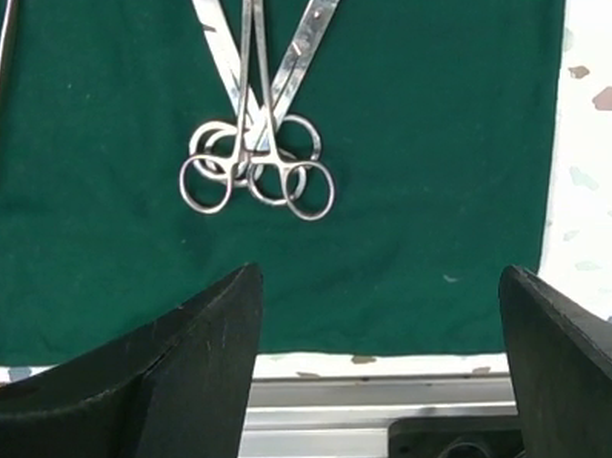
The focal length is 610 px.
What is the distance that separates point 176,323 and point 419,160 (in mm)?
187

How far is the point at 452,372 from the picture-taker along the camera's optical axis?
1.094 ft

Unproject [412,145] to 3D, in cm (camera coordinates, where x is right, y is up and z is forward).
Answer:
(4.9, 3.8, 27.0)

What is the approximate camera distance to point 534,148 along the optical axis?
26.5cm

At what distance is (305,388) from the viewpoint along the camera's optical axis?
348 mm

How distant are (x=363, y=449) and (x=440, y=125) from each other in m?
0.207

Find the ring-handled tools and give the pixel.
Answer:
(254, 159)

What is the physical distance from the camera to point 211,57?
0.262m

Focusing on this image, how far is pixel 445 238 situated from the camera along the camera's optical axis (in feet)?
0.954

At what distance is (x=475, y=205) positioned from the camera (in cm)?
28.1

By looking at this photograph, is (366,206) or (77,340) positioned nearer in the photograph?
(366,206)

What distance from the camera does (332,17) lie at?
9.79 inches

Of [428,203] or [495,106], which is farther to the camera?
[428,203]

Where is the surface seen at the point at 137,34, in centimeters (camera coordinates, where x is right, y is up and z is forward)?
(-7.0, 8.1, 26.0)

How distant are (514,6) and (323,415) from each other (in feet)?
0.800

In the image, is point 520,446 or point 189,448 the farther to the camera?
point 520,446

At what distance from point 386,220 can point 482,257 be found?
0.052 m

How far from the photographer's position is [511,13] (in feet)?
0.786
